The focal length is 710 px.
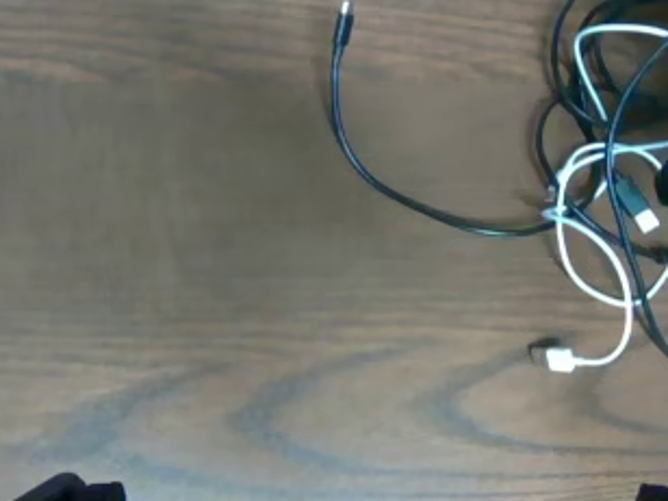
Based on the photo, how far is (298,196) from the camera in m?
0.45

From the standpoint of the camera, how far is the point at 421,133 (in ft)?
1.54

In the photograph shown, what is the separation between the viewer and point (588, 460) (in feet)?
1.39

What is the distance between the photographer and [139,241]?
428 millimetres

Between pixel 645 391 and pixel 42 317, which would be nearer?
pixel 42 317

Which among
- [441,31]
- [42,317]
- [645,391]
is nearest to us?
[42,317]

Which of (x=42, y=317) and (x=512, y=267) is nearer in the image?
(x=42, y=317)

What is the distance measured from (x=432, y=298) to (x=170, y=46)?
233 mm

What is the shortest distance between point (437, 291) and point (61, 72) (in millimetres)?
269

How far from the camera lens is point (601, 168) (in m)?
0.48

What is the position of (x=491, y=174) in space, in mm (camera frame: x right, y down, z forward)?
(106, -51, 468)

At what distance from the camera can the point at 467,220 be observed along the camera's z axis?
45.7cm

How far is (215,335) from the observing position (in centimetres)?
41.9

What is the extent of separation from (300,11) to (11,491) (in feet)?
1.12

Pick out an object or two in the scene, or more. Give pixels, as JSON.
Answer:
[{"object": "white cable", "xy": [608, 289]}]

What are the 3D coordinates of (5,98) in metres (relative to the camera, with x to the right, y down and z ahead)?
(-0.197, -0.091, 0.441)

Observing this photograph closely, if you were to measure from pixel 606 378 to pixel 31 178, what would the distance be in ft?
1.23

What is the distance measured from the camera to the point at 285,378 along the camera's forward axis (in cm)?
41.7
